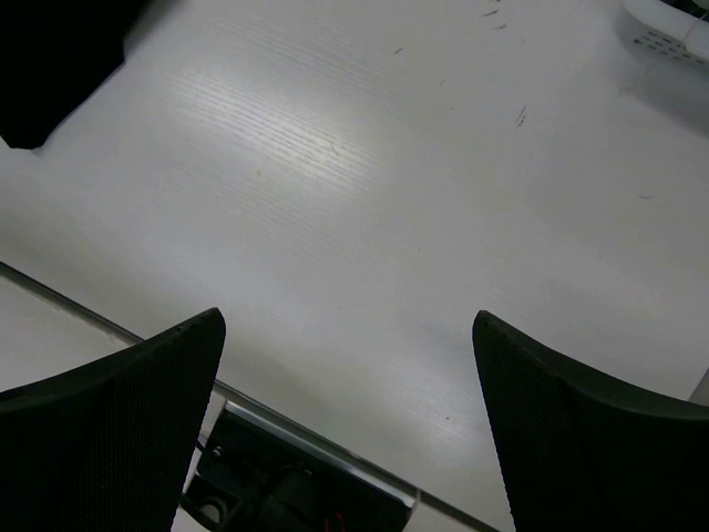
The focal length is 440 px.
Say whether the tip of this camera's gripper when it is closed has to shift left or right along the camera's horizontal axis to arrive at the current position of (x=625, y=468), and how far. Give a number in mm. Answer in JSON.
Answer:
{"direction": "right", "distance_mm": 43}

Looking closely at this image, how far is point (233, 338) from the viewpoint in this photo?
1.351 ft

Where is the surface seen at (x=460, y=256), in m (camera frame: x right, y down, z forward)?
(0.083, -0.005, 0.376)

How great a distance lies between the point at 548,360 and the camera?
9.8cm

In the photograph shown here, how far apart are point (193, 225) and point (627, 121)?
386 millimetres

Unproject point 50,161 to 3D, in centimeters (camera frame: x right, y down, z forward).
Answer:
(-30.6, -9.9, 41.9)

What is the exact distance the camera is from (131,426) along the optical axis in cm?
8.9

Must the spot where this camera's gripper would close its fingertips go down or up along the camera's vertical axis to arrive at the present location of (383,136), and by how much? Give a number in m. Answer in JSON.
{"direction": "up", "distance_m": 0.128}

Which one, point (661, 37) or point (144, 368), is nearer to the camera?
point (144, 368)

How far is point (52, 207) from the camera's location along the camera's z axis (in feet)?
1.39

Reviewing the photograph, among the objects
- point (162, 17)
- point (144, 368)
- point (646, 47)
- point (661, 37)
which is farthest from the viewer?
point (162, 17)

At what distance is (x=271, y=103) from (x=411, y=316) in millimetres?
226

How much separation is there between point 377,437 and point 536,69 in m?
0.35

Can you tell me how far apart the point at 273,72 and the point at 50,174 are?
0.24m

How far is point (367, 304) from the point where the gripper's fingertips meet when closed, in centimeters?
24.3

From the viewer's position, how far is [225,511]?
16.49 inches

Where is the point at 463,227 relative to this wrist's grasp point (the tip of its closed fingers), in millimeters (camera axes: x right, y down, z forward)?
(91, -49, 225)

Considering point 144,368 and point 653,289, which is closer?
point 144,368

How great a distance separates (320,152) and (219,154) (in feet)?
0.31

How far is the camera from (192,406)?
12.1 cm

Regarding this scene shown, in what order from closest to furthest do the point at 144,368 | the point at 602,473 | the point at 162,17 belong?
1. the point at 602,473
2. the point at 144,368
3. the point at 162,17

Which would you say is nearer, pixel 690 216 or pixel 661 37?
pixel 661 37

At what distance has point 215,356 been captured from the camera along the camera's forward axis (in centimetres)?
14.0

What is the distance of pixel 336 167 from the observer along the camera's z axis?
384 millimetres

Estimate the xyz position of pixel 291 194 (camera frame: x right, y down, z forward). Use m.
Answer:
(-0.065, -0.061, 0.391)

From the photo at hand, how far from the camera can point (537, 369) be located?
0.09 m

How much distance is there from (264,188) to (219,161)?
49 millimetres
